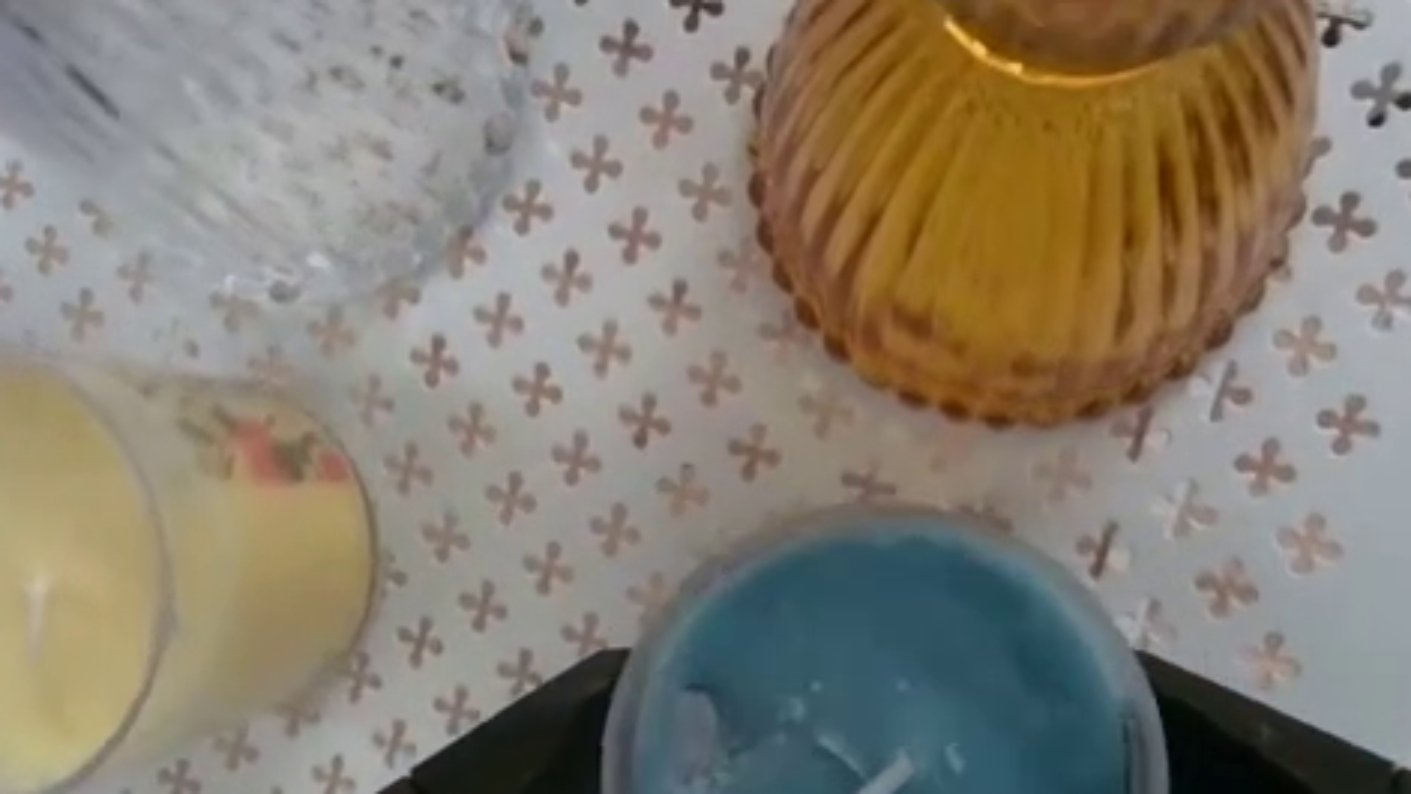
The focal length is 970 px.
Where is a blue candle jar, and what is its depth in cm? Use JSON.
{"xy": [885, 771], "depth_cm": 8.7}
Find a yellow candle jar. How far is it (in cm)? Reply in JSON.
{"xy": [1032, 133], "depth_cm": 8.3}
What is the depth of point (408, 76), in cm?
12.3
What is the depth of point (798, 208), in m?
0.108
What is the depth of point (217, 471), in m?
0.111
